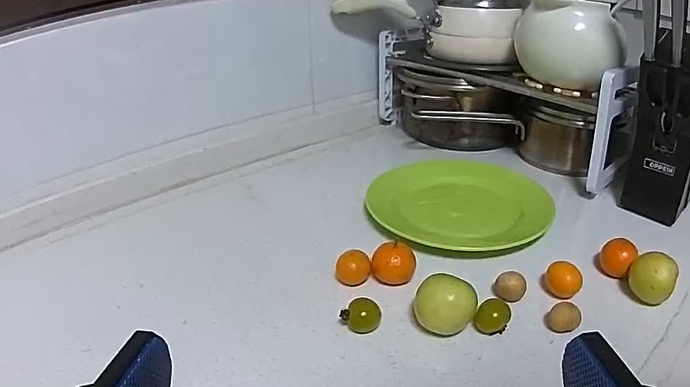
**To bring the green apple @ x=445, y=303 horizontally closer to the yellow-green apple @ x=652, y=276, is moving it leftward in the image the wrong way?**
Yes

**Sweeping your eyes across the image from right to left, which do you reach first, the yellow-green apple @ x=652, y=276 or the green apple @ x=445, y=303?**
The yellow-green apple

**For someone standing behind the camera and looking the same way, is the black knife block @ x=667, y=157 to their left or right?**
Right

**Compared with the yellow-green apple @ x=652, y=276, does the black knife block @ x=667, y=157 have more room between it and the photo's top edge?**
No

